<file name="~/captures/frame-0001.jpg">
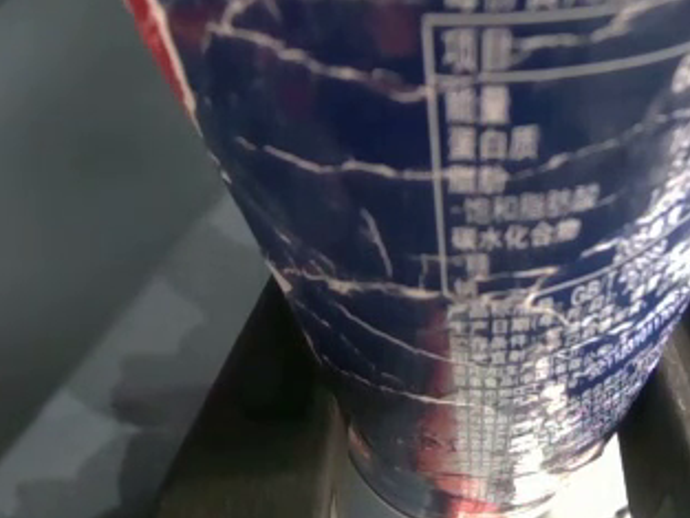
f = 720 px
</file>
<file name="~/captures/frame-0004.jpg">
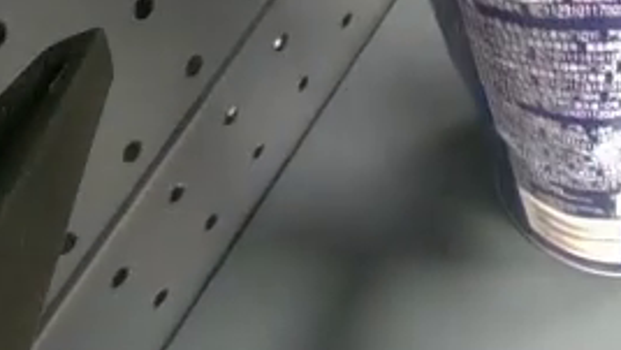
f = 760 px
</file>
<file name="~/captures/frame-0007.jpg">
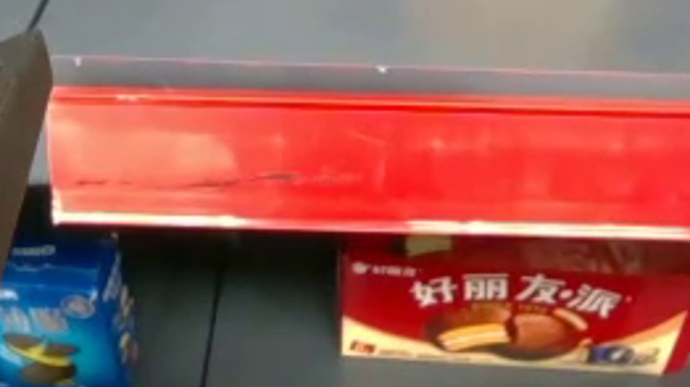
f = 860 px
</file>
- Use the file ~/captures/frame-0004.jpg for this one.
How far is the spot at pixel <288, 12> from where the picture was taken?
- Roughly 20.0 centimetres.
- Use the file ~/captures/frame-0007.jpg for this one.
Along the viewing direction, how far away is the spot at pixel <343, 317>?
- Roughly 64.1 centimetres.
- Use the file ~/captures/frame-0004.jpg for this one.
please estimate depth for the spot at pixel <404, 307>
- Roughly 21.2 centimetres.
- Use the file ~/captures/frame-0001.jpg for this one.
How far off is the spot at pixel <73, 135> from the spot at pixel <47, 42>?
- Roughly 5.8 centimetres.
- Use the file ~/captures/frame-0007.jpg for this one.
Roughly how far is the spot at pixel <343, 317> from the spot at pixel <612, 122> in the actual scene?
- Roughly 41.3 centimetres.
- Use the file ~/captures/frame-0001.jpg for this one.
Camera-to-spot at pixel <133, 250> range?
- Roughly 28.3 centimetres.
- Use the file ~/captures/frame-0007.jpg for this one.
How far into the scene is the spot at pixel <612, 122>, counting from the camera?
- Roughly 25.1 centimetres.
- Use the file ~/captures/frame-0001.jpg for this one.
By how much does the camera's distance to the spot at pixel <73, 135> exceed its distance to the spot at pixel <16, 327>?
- Roughly 4.2 centimetres.
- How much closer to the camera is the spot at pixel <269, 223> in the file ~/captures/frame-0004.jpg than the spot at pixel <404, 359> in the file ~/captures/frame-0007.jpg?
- 43.1 centimetres.
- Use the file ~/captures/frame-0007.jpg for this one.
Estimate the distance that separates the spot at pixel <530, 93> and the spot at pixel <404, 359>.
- Roughly 43.1 centimetres.
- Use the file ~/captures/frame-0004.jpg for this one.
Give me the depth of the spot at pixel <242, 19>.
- Roughly 18.5 centimetres.
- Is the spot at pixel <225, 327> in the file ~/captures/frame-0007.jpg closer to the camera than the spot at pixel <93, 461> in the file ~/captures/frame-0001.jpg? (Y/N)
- N.
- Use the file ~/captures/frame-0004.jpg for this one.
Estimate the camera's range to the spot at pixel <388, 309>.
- Roughly 21.3 centimetres.
